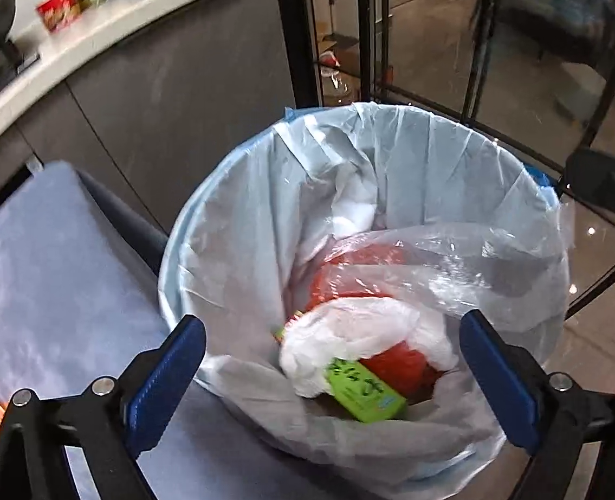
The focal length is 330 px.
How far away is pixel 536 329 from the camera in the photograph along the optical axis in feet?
0.537

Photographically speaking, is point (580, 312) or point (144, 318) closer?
point (144, 318)

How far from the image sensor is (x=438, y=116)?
229mm

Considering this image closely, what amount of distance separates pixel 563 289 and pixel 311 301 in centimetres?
23.7

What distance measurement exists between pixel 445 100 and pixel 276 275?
1.898ft

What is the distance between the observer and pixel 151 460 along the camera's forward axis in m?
0.139

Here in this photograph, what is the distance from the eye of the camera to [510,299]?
222mm

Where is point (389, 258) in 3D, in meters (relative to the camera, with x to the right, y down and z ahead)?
(0.075, 0.008, 0.298)

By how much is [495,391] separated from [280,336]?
10.30 inches

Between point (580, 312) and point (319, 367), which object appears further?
point (580, 312)

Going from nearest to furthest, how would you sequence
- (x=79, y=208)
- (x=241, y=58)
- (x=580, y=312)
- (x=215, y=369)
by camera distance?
(x=215, y=369)
(x=79, y=208)
(x=241, y=58)
(x=580, y=312)

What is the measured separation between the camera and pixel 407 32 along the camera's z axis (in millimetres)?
565

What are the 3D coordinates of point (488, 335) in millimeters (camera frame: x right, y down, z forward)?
(56, 28, 92)

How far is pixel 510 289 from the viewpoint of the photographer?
224mm

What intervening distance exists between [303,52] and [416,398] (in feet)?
2.810

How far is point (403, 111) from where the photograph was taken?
237 millimetres

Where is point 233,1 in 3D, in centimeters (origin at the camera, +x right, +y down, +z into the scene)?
(-16.8, -51.8, 55.0)

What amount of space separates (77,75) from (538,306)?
691mm

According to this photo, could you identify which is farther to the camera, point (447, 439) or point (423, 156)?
point (423, 156)

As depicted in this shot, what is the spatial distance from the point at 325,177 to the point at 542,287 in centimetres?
18.8

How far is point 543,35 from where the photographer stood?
368mm

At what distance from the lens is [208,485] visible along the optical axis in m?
0.131

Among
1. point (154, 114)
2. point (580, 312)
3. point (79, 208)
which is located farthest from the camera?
point (580, 312)
